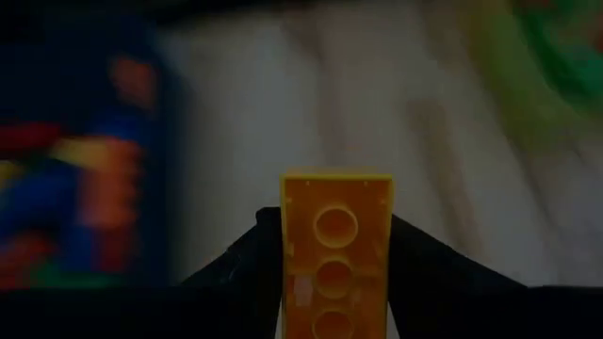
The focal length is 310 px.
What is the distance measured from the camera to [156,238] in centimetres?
21.7

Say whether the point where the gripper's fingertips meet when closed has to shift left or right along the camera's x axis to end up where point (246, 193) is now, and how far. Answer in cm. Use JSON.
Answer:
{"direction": "left", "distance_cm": 5.9}

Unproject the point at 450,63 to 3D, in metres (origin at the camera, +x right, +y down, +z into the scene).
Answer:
(0.130, -0.096, 0.269)

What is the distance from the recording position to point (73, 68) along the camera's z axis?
11.45 inches

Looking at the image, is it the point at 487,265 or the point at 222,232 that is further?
the point at 222,232

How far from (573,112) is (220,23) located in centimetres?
33.1

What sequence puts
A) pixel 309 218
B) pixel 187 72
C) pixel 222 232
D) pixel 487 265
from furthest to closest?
pixel 187 72
pixel 222 232
pixel 487 265
pixel 309 218

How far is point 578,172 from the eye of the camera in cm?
22.8

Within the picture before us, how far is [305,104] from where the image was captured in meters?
0.276

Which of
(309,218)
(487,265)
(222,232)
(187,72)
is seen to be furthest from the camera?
(187,72)

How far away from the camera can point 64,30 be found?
292 millimetres

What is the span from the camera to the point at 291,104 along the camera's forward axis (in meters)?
0.278

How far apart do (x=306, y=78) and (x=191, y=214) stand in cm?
15.9

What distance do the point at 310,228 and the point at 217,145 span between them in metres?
0.213

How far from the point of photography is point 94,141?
0.788 feet

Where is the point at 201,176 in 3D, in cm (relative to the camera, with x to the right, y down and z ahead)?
(-9.1, 0.4, 27.0)

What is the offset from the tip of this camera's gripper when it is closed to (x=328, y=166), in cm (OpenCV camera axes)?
(1.0, -2.3, 14.7)

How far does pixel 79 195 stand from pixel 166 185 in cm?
6.2

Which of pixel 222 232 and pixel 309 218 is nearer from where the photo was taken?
pixel 309 218

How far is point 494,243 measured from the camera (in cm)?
22.1

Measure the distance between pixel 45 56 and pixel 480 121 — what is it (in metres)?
0.407

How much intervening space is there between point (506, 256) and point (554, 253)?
0.105 ft

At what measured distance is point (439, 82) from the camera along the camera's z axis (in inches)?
10.44

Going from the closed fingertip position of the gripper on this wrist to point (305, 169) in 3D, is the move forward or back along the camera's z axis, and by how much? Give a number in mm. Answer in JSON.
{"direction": "forward", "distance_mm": 149}

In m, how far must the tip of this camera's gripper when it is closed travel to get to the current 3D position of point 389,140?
0.165

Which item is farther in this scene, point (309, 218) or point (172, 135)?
point (172, 135)

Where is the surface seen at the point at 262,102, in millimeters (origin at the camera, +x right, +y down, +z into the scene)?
(-39, -65, 284)
